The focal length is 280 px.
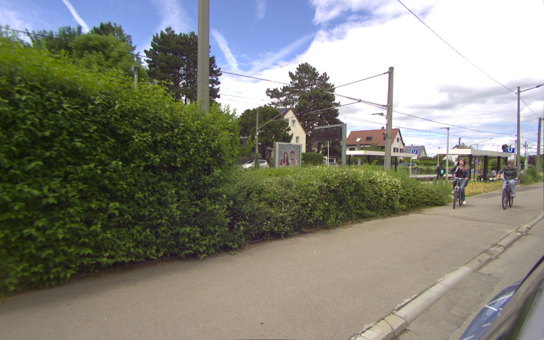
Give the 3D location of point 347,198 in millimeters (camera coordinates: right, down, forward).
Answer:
(2032, 783, 7193)

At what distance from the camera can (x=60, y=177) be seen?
10.8ft

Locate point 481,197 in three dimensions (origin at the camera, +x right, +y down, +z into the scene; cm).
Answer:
(1030, 141, 1357)

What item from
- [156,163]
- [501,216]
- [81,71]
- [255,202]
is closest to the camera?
[81,71]

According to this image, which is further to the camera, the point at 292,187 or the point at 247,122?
the point at 247,122

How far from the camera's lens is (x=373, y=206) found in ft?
26.7

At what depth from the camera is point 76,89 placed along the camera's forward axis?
3.31 m

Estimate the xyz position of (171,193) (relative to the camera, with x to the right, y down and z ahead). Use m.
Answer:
(-1.39, 0.37, 4.03)

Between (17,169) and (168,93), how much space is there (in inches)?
89.3

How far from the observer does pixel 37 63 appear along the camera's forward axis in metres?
3.23

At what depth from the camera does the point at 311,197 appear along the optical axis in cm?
610

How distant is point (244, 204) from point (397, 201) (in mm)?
5665

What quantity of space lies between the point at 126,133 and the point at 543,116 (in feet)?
184

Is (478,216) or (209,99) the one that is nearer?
(209,99)

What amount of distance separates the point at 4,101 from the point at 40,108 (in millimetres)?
285

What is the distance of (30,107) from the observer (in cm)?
297

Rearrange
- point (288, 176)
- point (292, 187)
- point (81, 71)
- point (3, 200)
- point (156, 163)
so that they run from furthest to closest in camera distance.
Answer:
point (288, 176) → point (292, 187) → point (156, 163) → point (81, 71) → point (3, 200)

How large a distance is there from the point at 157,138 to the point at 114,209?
1.05m

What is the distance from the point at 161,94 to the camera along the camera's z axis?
4.31 metres

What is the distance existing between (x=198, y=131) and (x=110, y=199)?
1597mm

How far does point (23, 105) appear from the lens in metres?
2.90

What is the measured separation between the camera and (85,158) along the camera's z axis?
3.40 meters

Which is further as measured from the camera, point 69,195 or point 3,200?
point 69,195
